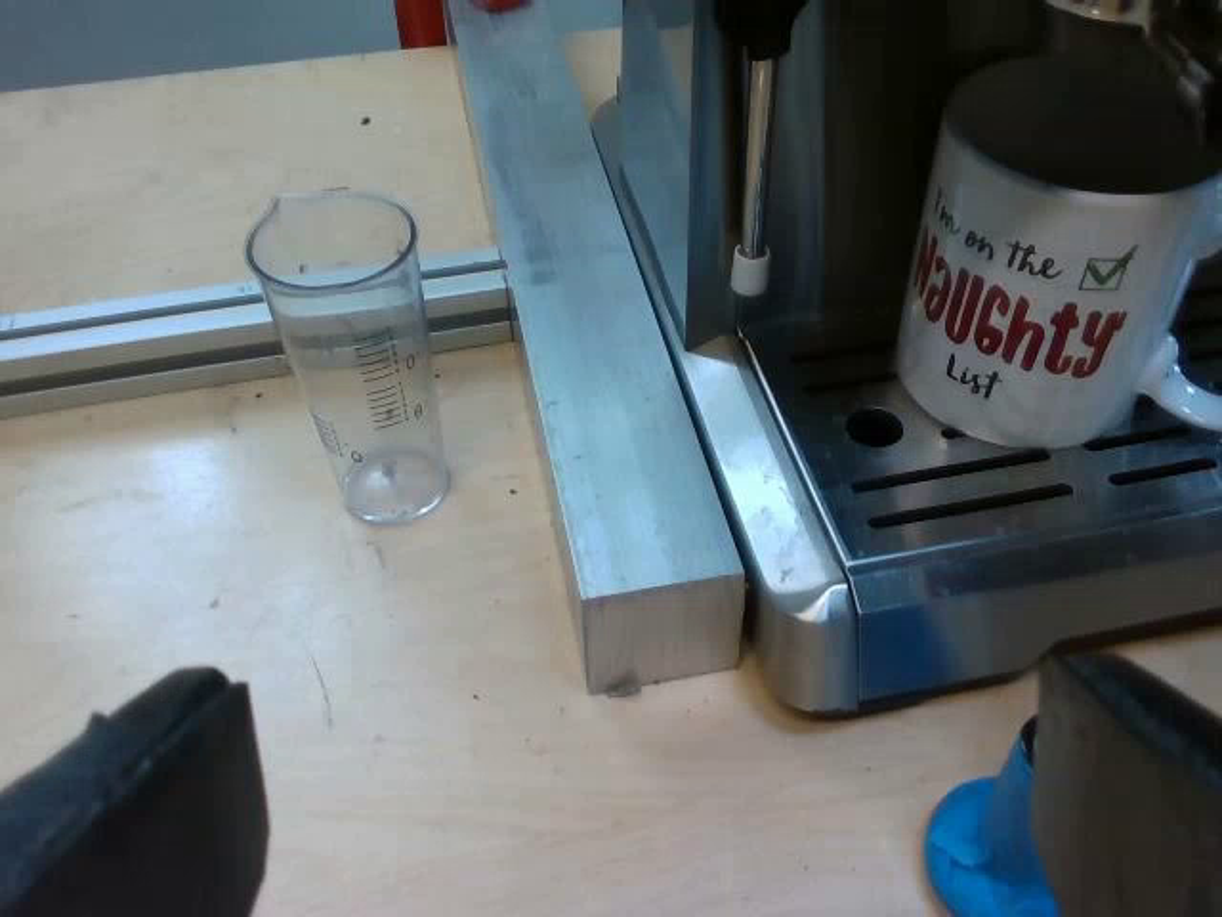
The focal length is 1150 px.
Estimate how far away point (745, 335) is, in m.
0.41
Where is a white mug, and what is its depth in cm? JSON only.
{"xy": [1072, 214], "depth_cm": 30.7}
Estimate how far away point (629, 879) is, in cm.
33.7
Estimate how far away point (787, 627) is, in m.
0.34
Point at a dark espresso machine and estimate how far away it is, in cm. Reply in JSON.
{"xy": [923, 558], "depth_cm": 34.2}
